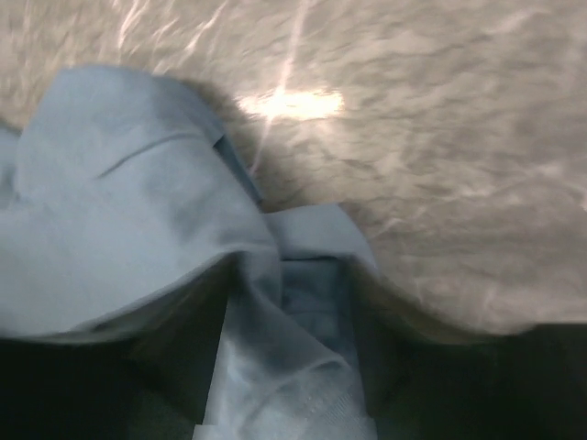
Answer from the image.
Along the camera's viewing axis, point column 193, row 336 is 8.8 centimeters out.
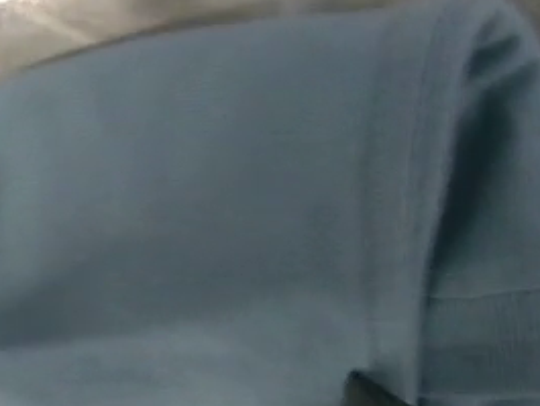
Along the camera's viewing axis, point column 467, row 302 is 13.9 centimeters out.
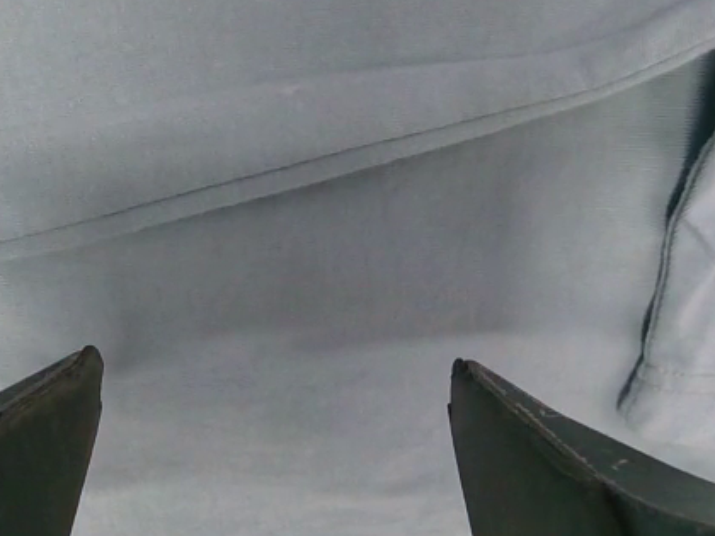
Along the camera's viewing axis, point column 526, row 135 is 17.2 centimeters out.
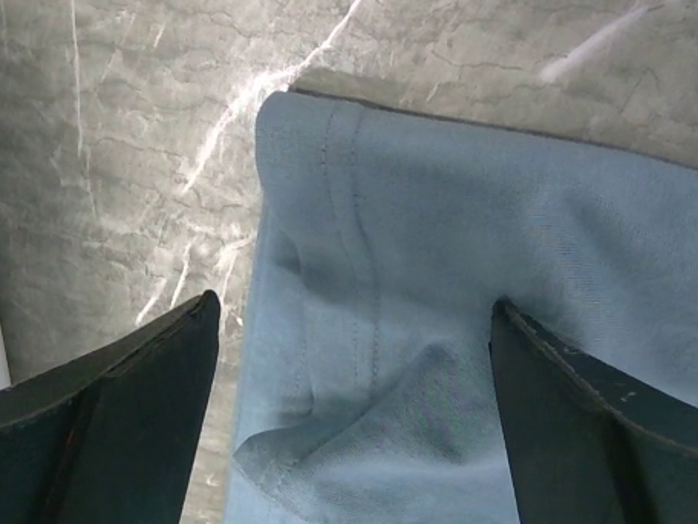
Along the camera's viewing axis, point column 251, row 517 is 23.4 centimeters out.
